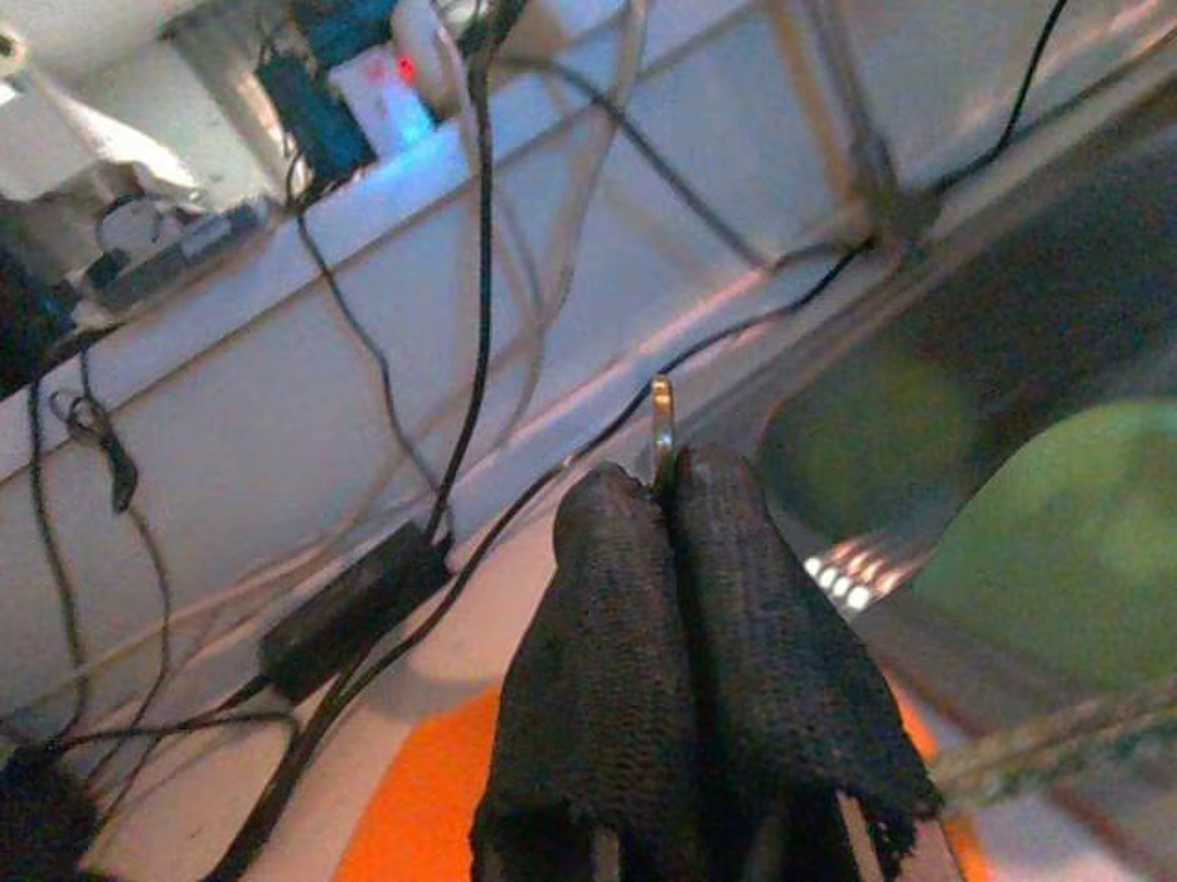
(1) What's the camera depth reading for the black adapter located at 401,570, in cm? Reply in plain English.
Solution: Looking through the camera, the black adapter located at 401,570 is about 47.5 centimetres away.
(2) How much length does the black adapter located at 401,570 have, in cm? Reply in plain English.
Solution: Measured along its longest side, the black adapter located at 401,570 is about 12.7 centimetres.
